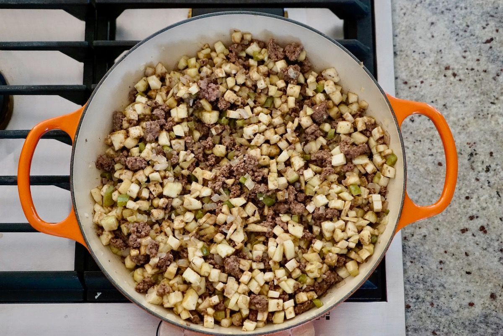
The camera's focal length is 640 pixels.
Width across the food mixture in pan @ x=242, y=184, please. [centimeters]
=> around 26.7 cm
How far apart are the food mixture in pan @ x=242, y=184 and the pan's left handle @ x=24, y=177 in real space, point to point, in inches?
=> around 7.7 in
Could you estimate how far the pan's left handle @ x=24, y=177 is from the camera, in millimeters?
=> around 546 mm
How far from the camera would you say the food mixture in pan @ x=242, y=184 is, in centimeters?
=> around 60.6 cm
